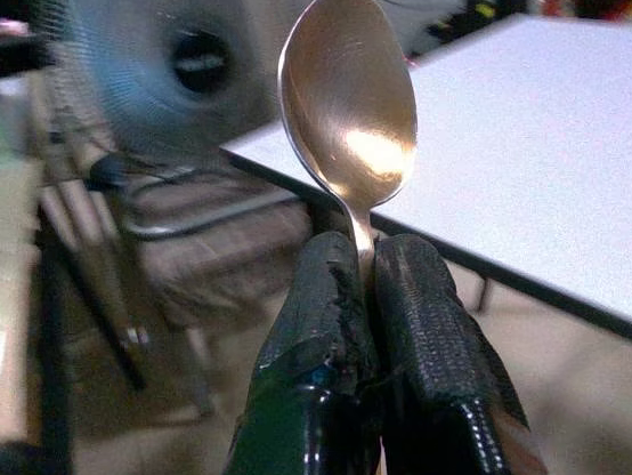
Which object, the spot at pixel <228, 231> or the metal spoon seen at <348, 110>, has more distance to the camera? the spot at pixel <228, 231>
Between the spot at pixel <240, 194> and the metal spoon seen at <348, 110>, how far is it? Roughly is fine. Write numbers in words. seventy-nine centimetres
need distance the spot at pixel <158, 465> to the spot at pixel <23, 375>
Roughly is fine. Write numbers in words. seventy-four centimetres
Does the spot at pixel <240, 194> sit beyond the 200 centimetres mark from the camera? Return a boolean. false
